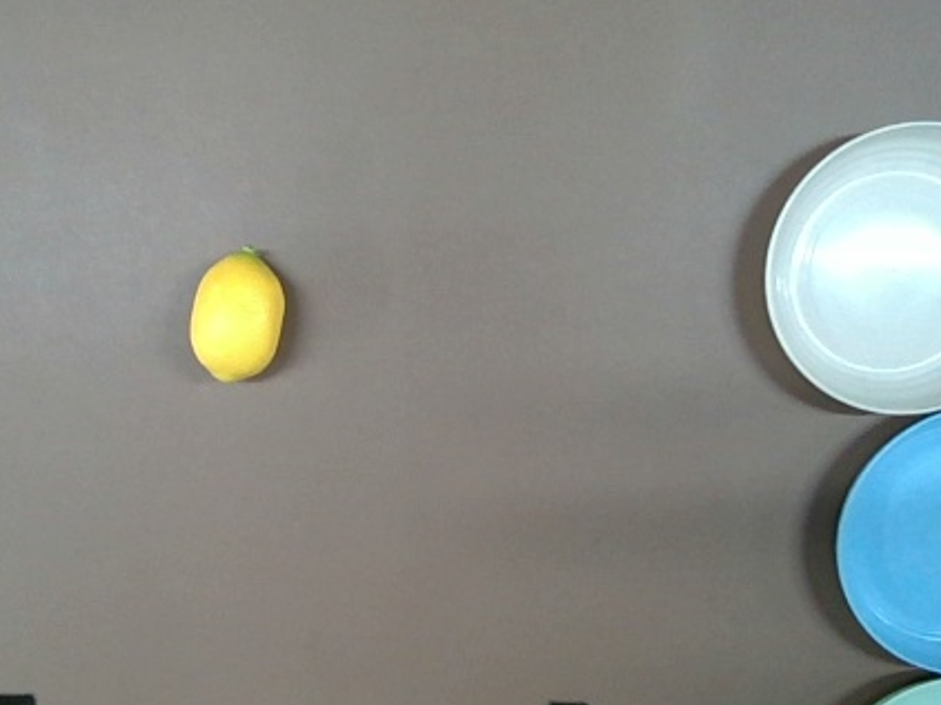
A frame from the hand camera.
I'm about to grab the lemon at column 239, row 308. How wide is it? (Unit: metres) 0.058 m
